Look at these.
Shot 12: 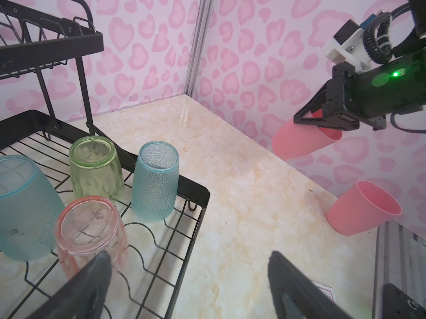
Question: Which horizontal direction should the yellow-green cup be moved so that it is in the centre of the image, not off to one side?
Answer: Right.

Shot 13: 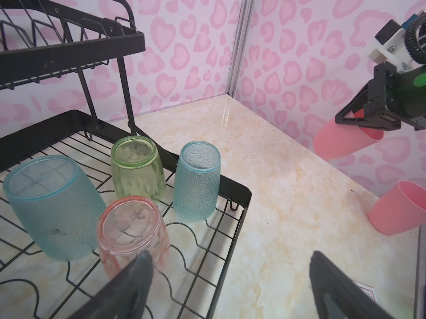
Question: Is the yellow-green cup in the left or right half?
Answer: Left.

